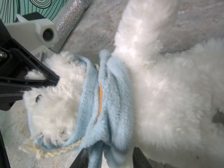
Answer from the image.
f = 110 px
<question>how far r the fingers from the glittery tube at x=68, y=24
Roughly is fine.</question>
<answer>Roughly 0.41 m.</answer>
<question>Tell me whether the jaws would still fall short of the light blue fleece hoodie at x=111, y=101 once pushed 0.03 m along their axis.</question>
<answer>no</answer>
